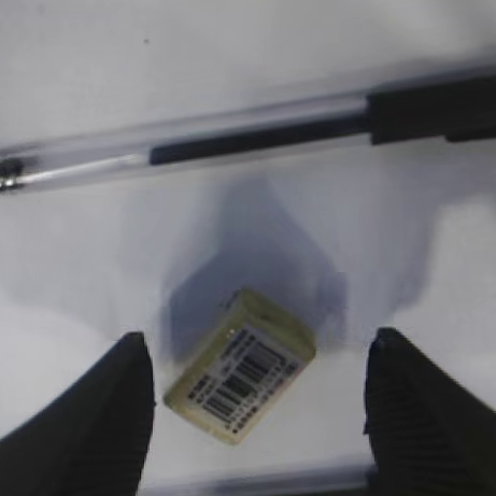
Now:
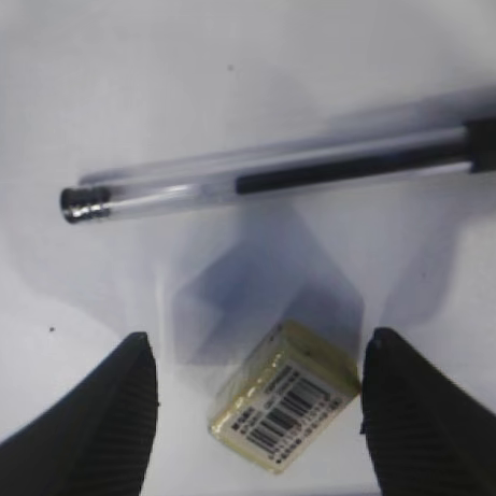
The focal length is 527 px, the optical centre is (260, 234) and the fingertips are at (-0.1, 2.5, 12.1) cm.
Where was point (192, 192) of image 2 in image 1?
[108, 162]
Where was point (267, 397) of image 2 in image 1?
[223, 363]
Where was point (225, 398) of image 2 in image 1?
[181, 369]
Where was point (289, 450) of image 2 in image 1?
[246, 418]
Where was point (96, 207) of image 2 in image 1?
[9, 179]
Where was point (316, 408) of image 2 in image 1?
[272, 373]
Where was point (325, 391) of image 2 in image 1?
[281, 355]
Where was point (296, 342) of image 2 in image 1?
[252, 306]
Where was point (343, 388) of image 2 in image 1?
[300, 353]
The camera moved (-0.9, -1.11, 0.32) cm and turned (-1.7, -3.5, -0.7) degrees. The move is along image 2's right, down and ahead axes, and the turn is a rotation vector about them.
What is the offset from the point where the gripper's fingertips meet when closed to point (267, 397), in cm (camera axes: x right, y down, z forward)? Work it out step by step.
In image 1: (223, 363)
Lens distortion: small
Corrected for the turn = (223, 363) rotated by (1.7, 3.5, 0.7) degrees = (254, 346)
Shift in y = 346 - 397 = -51 px
Pixels from centre = 346 - 234 = 112 px
Depth = (focal length * move down - pixels from centre * move ahead) / shift = (527 * (-1.11) - 112 * 0.32) / (-51) = (-584.97 - 35.84) / (-51) = -620.81 / (-51) = 12.2 cm
Right of the camera = (x - centre x) * depth / focal length = (267 - 260) * 12.2 / 527 = 0.2 cm
Down from the camera = (y - centre y) * depth / focal length = (397 - 234) * 12.2 / 527 = 3.8 cm
Offset = (right, down, depth) - fingertips = (0.2, 3.8, 12.2) - (-0.1, 2.5, 12.1) = (0.3, 1.3, 0.1) cm
Between the fingers? maybe
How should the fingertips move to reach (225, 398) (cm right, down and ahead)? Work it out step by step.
In image 1: (181, 369)
Lens distortion: small
Corrected for the turn = (181, 369) rotated by (1.7, 3.5, 0.7) degrees = (213, 351)
Shift in y = 351 - 398 = -47 px
Pixels from centre = 351 - 234 = 117 px
Depth = (focal length * move down - pixels from centre * move ahead) / shift = (527 * (-1.11) - 117 * 0.32) / (-47) = (-584.97 - 37.44) / (-47) = -622.41 / (-47) = 13.2 cm
Right of the camera = (x - centre x) * depth / focal length = (225 - 260) * 13.2 / 527 = -0.9 cm
Down from the camera = (y - centre y) * depth / focal length = (398 - 234) * 13.2 / 527 = 4.1 cm
Offset = (right, down, depth) - fingertips = (-0.9, 4.1, 13.2) - (-0.1, 2.5, 12.1) = (-0.8, 1.6, 1.1) cm
Between the fingers? no
